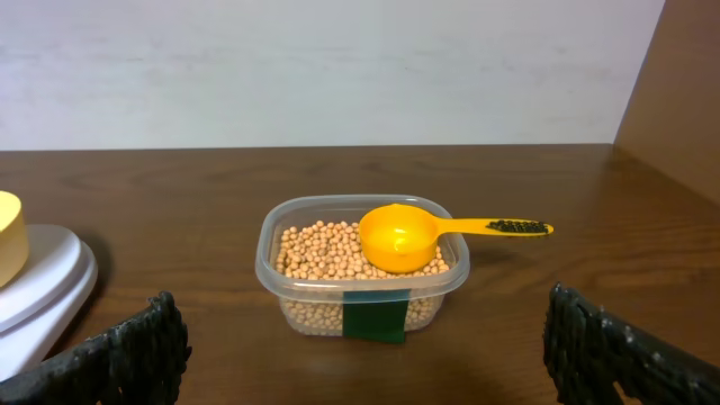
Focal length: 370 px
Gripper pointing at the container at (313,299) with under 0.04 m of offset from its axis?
No
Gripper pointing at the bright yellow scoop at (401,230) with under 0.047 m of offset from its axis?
No
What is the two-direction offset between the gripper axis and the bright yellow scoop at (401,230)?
It's 0.036 m to the right and 0.079 m down in the gripper's frame.
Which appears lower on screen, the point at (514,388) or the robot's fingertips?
The point at (514,388) is lower in the image.
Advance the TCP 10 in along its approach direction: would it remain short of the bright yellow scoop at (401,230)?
No
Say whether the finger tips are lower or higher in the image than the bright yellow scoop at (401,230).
The finger tips are lower in the image.
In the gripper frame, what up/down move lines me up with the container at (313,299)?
The gripper's vertical error to the container at (313,299), expressed in its own frame, is 0.088 m down.
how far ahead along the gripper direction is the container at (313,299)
Close to 0.119 m.
